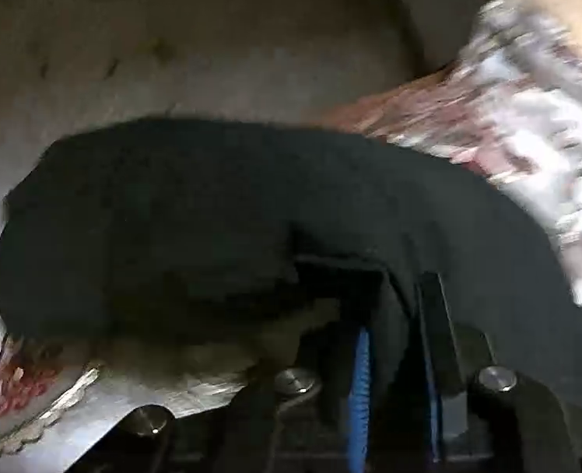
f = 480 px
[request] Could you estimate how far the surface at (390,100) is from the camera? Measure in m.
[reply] 0.302 m.
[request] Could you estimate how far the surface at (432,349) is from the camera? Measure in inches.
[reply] 3.5 in.
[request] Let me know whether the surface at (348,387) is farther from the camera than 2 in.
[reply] Yes.
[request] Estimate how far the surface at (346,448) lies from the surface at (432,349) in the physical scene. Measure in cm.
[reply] 2.9 cm.
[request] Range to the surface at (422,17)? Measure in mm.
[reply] 1031 mm.
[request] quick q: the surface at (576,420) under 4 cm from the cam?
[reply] No.
